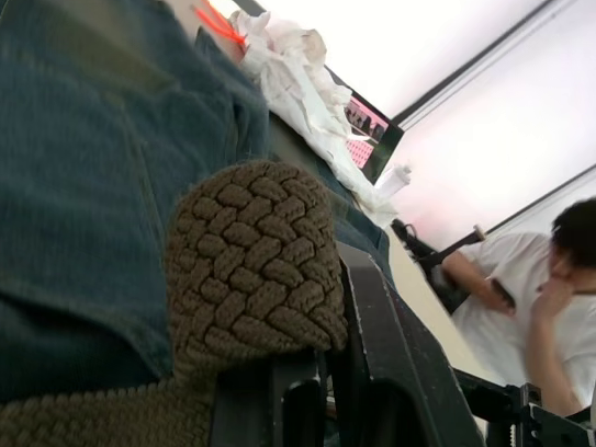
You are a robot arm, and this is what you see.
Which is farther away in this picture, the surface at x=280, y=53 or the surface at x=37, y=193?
the surface at x=280, y=53
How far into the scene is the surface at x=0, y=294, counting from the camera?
0.14 m
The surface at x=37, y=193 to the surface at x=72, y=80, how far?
0.10 m
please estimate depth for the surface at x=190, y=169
0.28 m
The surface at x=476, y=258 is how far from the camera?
1.27 m
